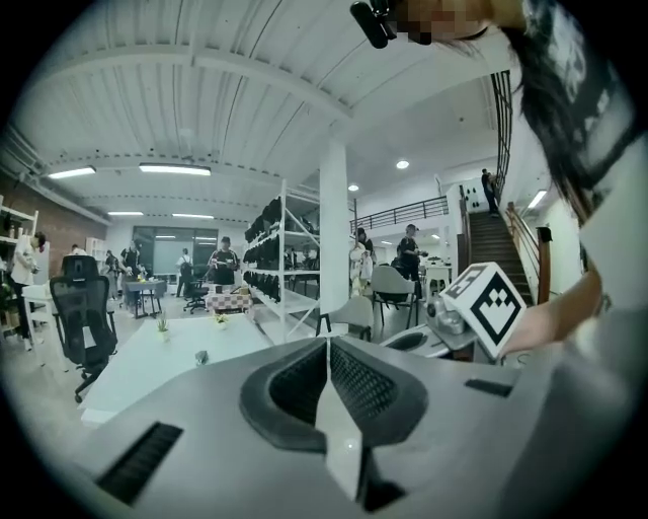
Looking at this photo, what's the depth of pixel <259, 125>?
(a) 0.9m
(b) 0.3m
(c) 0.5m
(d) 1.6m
(d) 1.6m
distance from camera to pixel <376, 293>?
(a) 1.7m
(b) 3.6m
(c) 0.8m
(a) 1.7m
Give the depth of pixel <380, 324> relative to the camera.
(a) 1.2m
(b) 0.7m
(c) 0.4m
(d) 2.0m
(d) 2.0m
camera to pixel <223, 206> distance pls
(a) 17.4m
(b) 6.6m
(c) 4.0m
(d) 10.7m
(c) 4.0m
